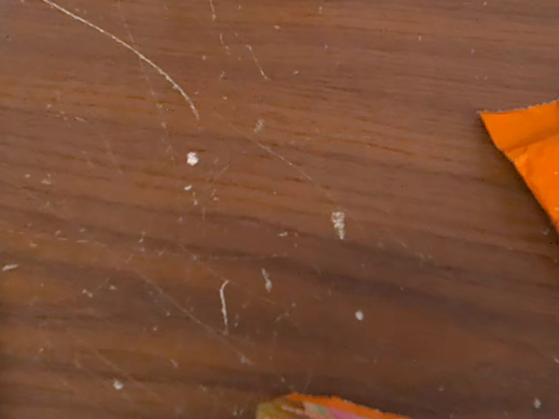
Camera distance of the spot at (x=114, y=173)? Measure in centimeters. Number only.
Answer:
21.0
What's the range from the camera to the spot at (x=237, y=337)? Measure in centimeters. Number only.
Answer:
19.1
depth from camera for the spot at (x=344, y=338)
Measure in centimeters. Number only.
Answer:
19.1
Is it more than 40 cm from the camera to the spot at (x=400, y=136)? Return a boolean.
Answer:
False
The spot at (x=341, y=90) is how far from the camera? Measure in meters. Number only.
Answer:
0.225
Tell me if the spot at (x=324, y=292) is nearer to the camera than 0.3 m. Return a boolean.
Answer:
True
